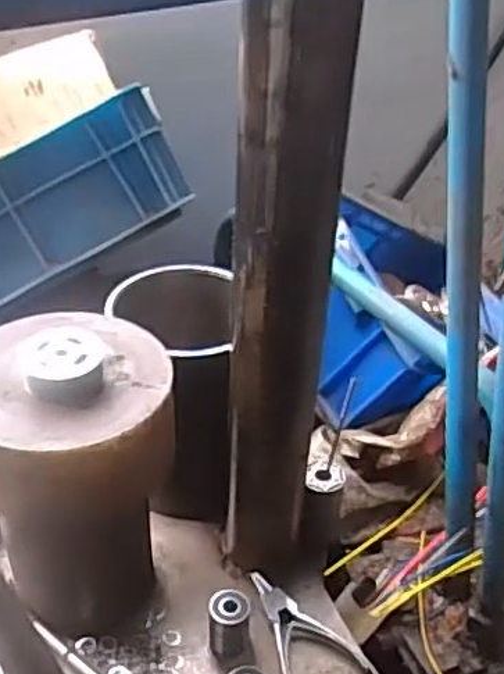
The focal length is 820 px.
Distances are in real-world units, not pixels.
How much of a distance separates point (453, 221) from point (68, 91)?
1.323ft

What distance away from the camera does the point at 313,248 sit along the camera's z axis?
52.3 cm

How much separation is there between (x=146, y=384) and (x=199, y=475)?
22.1 centimetres

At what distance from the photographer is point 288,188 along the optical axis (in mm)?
491

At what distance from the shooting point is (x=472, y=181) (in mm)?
615

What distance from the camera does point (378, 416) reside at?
92.9cm

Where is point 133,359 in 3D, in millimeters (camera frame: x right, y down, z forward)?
(-81, 17, 558)

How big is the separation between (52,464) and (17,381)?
0.262ft

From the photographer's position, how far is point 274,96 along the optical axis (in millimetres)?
457

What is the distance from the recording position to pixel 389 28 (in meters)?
1.17

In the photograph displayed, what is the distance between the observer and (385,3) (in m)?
1.16

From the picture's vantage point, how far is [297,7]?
1.404 ft

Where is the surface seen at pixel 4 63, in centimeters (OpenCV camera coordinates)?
(-23.5, -25.4, 80.7)

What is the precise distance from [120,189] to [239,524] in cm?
33.5

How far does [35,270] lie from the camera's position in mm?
782

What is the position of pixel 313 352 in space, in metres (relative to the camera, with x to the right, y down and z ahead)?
(0.042, 0.013, 0.577)
